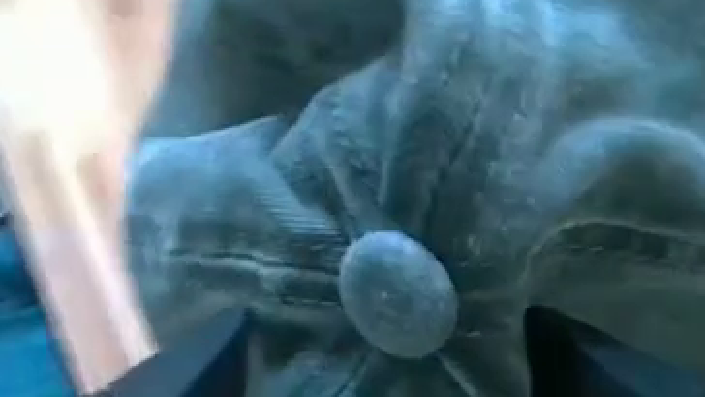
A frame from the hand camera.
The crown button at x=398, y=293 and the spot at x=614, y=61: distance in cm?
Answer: 4.7
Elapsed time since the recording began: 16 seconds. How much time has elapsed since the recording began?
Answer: 16 seconds
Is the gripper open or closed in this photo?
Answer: The gripper is open, with its two dark fingertips apart.
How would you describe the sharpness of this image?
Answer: The image is rather soft and blurry.
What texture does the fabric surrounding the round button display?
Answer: Creased, with stitched seams
